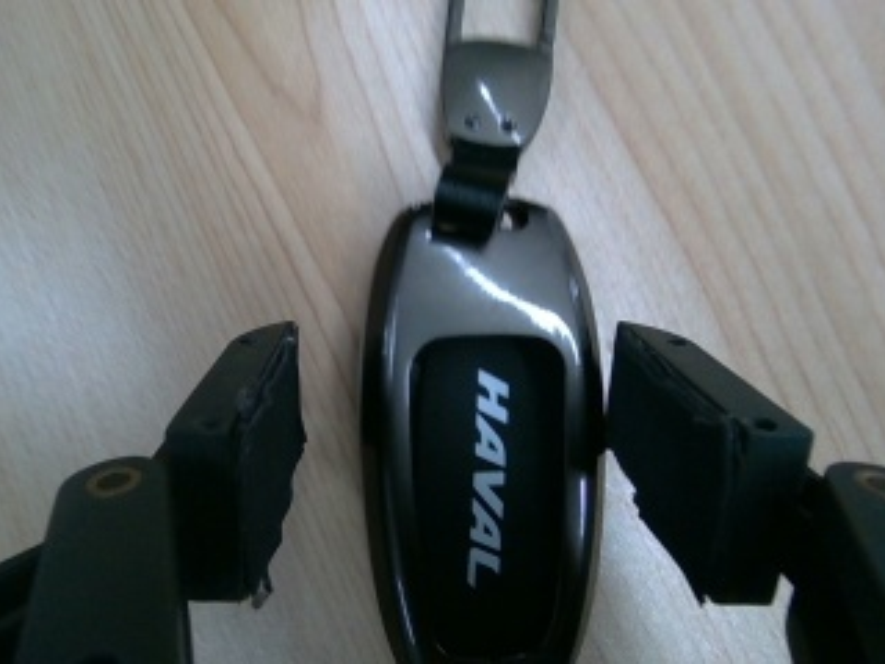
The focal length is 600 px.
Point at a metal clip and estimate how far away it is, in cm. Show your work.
Pixel: (496, 78)
Endpoints: (443, 67), (550, 76)
Size in pixels = sqrt((550 - 443)^2 + (76 - 67)^2) = 107 px
Actual size: about 2.0 cm
Distance from the camera = focal length * actual size / size in pixels = 600 * 2.0 / 107 = 11.2 cm
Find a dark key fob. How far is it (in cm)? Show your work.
Pixel: (482, 399)
Endpoints: (363, 430), (601, 430)
Size in pixels = 601 - 363 = 238 px
Actual size: about 3.9 cm
Distance from the camera = focal length * actual size / size in pixels = 600 * 3.9 / 238 = 9.8 cm
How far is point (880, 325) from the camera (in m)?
0.12
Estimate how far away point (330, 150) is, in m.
0.12
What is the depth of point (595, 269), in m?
0.12
